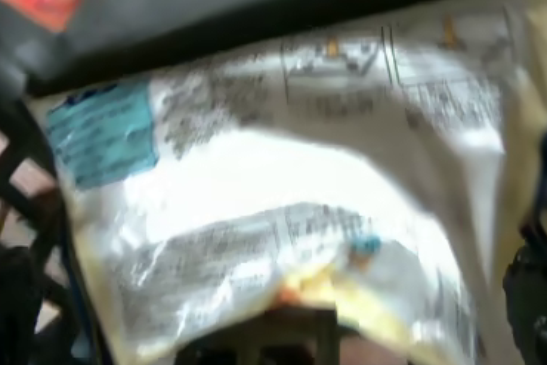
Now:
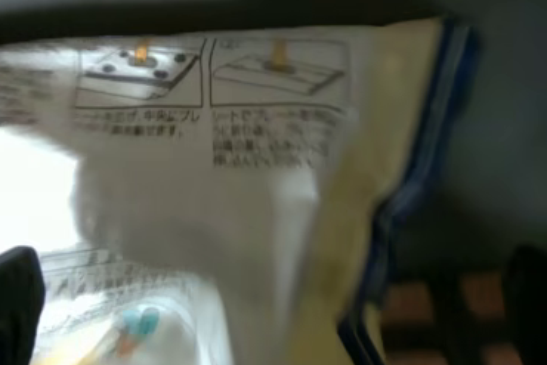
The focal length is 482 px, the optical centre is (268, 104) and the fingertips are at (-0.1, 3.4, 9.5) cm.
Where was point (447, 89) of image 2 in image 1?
out of view
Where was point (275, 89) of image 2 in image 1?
[451, 64]
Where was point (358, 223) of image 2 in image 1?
[530, 153]
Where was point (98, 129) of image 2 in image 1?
[314, 115]
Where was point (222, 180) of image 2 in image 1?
[420, 141]
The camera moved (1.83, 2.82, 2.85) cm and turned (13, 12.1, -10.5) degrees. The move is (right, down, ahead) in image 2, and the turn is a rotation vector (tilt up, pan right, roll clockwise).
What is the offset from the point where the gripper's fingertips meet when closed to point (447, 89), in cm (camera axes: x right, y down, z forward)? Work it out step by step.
Match in image 1: out of view, so can't triangulate
Depth ~ 12.4 cm
Right of the camera = (x - centre x) * depth / focal length = (447 - 268) * 12.4 / 482 = 4.6 cm
Down from the camera = (y - centre y) * depth / focal length = (89 - 104) * 12.4 / 482 = -0.4 cm
Offset = (right, down, depth) - fingertips = (4.6, -0.4, 12.4) - (-0.1, 3.4, 9.5) = (4.7, -3.8, 2.9) cm
Would the fingertips close on that exact spot? no
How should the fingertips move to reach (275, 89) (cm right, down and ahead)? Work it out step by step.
Match in image 1: (451, 64)
Lens distortion: small
With the camera's turn undone = (451, 64) rotated by (-13, -12.1, 10.5) degrees = (338, 197)
Disparity in y = 197 - 89 = 108 px
Pixels from centre = 197 - 104 = 93 px
Depth = (focal length * move down - pixels from centre * move ahead) / disparity = (482 * 2.82 - 93 * 2.85) / 108 = (1359.24 - 265.05) / 108 = 1094.19 / 108 = 10.1 cm
Right of the camera = (x - centre x) * depth / focal length = (275 - 268) * 10.1 / 482 = 0.1 cm
Down from the camera = (y - centre y) * depth / focal length = (89 - 104) * 10.1 / 482 = -0.3 cm
Offset = (right, down, depth) - fingertips = (0.1, -0.3, 10.1) - (-0.1, 3.4, 9.5) = (0.2, -3.7, 0.6) cm
Would the fingertips close on that exact spot? no
